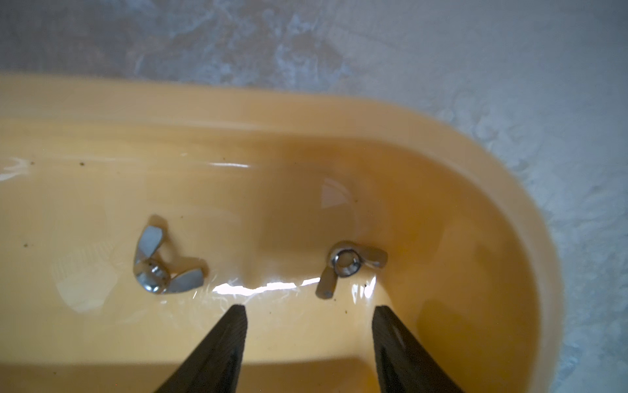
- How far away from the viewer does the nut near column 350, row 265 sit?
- 108 mm
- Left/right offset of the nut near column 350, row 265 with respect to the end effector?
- 19 mm right
